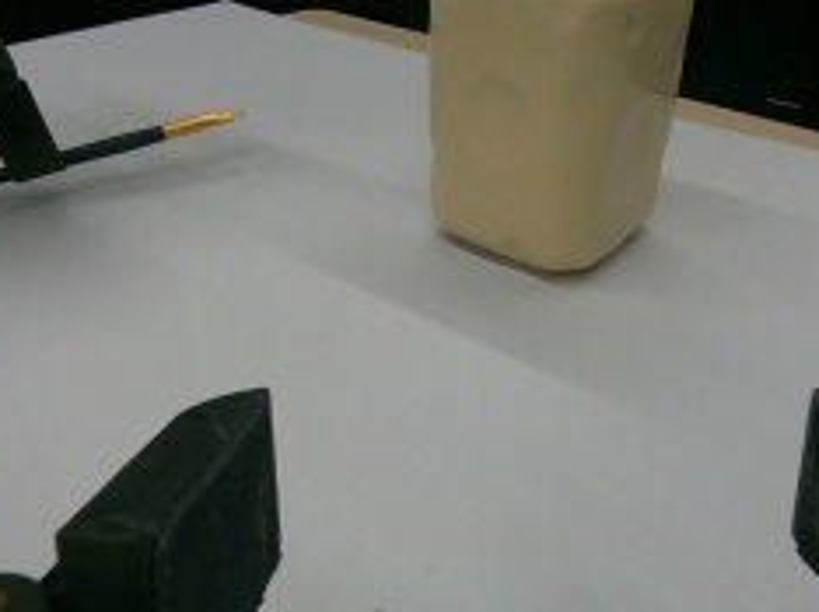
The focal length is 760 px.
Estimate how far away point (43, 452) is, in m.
0.234
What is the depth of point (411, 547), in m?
0.209
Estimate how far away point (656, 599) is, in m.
0.197
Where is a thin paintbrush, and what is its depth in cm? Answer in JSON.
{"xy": [190, 124], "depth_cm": 39.0}
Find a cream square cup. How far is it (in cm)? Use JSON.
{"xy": [558, 40], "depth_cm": 25.5}
